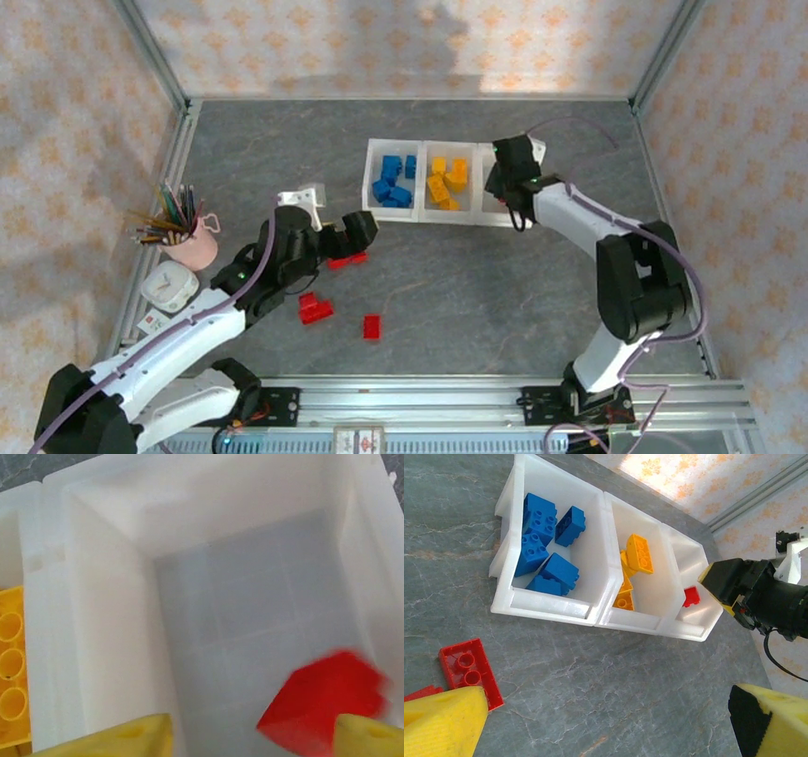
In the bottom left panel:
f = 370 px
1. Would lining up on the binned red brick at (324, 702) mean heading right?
Yes.
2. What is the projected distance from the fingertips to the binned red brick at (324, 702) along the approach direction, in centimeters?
4.0 centimeters.
